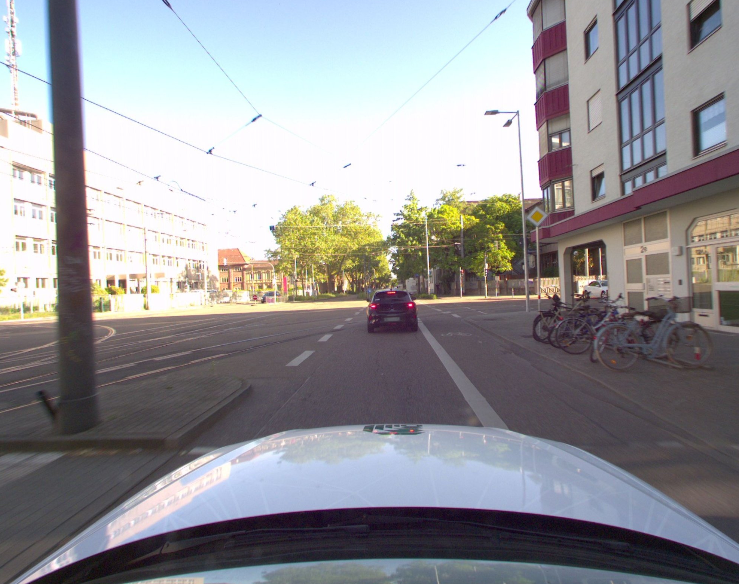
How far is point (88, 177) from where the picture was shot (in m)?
4.08

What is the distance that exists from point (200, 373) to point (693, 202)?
1262 centimetres

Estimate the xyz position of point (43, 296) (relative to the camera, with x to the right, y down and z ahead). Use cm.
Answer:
(-3722, 56, 4378)

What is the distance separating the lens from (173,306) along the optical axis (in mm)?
51884

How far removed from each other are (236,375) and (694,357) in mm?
7527

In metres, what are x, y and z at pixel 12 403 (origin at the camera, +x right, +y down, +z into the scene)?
(-5.25, 1.63, 5.69)

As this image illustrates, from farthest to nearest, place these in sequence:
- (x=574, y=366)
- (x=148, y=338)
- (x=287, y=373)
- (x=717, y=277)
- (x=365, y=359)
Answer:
(x=148, y=338), (x=717, y=277), (x=365, y=359), (x=287, y=373), (x=574, y=366)

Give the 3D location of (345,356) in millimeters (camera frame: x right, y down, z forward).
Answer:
(-516, 1415, 8084)

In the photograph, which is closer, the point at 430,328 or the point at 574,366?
the point at 574,366

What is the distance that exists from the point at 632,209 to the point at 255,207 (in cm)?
1428

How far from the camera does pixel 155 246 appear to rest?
7497 cm

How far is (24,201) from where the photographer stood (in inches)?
1952

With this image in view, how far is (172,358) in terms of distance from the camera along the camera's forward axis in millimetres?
8944

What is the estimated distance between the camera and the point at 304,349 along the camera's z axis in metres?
9.21

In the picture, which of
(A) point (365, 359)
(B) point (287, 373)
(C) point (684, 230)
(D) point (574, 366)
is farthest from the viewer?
(C) point (684, 230)

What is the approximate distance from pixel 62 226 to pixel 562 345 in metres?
7.83

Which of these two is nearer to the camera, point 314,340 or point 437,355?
point 437,355

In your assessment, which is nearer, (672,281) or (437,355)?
(437,355)

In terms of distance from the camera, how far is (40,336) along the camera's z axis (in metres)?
17.6

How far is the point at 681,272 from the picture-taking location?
9.65 meters

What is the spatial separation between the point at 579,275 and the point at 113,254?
72.3 m

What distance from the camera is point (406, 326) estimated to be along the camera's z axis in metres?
12.0

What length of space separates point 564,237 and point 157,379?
16431 mm
